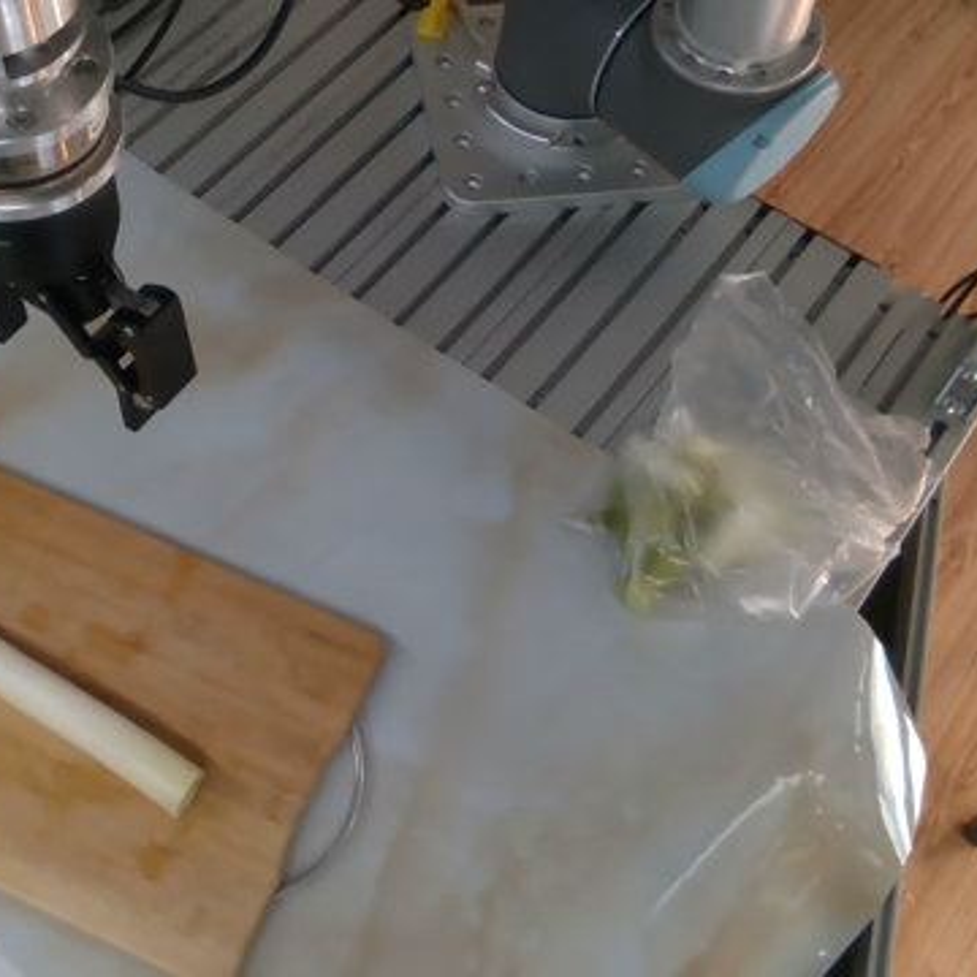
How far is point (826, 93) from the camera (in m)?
0.854
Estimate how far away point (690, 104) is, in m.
0.855
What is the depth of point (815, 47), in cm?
82.8
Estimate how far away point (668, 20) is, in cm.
84.5
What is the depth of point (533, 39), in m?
0.947
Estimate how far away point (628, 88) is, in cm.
90.0
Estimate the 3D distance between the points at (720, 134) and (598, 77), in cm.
10.6
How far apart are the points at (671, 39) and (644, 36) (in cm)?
4.8
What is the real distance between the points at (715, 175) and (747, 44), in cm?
9.9
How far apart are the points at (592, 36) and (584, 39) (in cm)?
0.7
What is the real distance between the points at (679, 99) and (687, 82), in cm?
1.7
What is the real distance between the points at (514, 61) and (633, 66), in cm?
11.7
